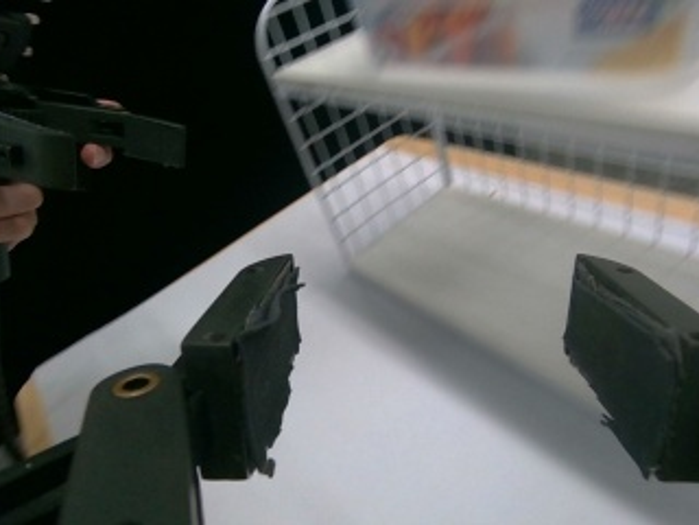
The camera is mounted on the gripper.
depth at the container located at [551, 29] - 19.3 centimetres
distant one of the spot at [153, 121], the spot at [328, 285] - the spot at [328, 285]
camera depth of the spot at [656, 112] - 16.2 centimetres
